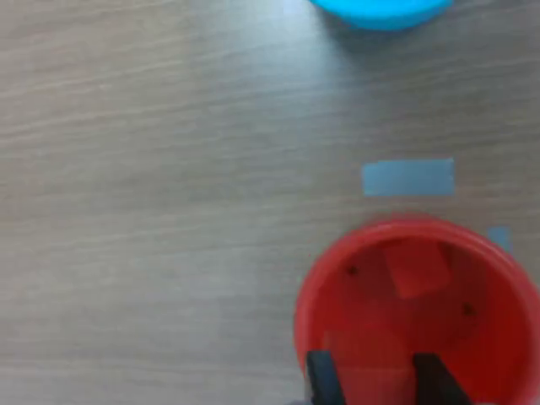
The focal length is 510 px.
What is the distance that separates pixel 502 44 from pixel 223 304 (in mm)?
197

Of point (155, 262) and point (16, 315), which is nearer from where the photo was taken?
point (155, 262)

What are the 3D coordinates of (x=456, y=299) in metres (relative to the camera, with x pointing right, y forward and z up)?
(0.093, 0.260, -0.048)

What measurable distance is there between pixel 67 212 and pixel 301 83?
16.0 centimetres

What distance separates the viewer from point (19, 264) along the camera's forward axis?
325 millimetres

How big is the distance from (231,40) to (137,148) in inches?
3.18

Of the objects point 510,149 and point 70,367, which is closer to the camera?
point 510,149

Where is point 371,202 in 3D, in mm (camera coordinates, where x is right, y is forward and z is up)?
(53, 269, 1)

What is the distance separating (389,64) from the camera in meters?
0.257

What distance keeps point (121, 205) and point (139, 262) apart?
0.036 meters

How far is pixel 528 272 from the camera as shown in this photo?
0.256m

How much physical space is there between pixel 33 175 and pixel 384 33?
0.218 meters

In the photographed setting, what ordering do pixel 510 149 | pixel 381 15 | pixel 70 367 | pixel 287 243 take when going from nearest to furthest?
pixel 381 15 < pixel 510 149 < pixel 287 243 < pixel 70 367

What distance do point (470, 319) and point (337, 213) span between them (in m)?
0.084

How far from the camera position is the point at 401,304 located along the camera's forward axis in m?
0.268

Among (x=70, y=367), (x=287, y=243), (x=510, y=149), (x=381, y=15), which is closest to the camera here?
(x=381, y=15)

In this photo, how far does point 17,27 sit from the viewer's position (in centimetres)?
30.2

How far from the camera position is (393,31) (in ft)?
0.835

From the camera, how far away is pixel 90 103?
0.298m

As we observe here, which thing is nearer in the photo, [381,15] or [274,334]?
[381,15]

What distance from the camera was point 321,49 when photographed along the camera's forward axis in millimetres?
264

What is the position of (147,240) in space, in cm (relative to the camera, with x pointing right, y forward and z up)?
(-7.1, 30.3, -2.2)

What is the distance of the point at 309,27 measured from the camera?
0.264 m
